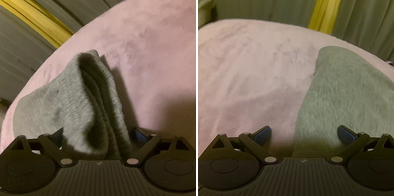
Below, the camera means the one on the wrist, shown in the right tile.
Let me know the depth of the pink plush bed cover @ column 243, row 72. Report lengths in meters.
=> 0.213 meters from the camera.
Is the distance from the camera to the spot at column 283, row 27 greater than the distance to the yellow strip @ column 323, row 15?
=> Nope.
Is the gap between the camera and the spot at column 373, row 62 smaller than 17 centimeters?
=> Nope.
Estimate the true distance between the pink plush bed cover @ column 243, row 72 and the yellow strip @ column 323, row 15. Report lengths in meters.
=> About 0.953 meters, straight-line.
